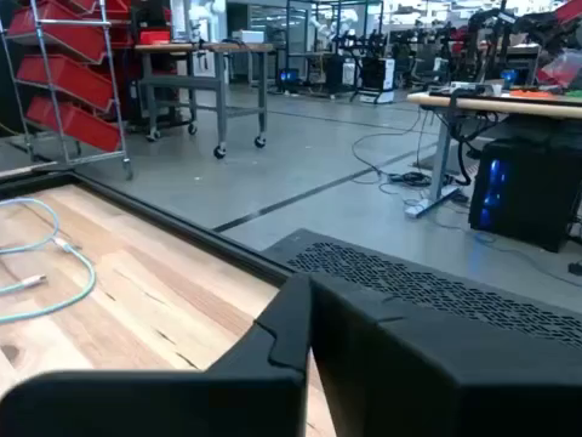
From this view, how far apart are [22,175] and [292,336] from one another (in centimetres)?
80.3

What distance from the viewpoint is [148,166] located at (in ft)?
11.106

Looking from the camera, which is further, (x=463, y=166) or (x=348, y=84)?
(x=348, y=84)

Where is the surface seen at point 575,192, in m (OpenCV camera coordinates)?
(1.355, -0.124, 1.953)

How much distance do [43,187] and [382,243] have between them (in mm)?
1752

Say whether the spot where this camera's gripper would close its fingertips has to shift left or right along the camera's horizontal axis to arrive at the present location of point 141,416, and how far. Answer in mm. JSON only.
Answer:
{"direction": "left", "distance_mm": 17}

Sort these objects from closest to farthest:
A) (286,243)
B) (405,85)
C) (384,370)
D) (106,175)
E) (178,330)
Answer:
(384,370) → (178,330) → (286,243) → (106,175) → (405,85)

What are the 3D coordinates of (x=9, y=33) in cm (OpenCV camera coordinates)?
(-209.6, -137.5, 278.2)

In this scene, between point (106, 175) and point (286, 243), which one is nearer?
point (286, 243)

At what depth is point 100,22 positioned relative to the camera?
260.9 cm

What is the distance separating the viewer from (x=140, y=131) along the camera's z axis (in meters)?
4.482

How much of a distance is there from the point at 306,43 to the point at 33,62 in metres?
3.317

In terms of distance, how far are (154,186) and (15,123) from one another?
1992 millimetres

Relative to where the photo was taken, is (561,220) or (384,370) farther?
(561,220)

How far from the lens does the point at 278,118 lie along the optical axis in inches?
204.99

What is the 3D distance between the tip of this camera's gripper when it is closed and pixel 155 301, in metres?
0.314

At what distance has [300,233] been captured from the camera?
2.113m

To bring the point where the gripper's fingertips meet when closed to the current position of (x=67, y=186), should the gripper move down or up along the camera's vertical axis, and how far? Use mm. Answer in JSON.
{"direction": "up", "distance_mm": 77}

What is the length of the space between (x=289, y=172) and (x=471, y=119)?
1.443 m

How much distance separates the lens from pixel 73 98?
9.126 ft

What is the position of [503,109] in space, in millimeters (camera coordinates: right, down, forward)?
(968, -496, 1852)

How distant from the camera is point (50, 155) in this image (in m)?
3.429

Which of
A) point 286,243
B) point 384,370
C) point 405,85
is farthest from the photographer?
point 405,85

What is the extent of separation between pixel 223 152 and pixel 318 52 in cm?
226.3

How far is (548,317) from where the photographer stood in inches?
49.94

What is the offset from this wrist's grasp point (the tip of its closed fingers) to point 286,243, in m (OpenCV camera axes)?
(-0.029, 0.104, 1.851)

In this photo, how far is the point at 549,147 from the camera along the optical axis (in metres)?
1.983
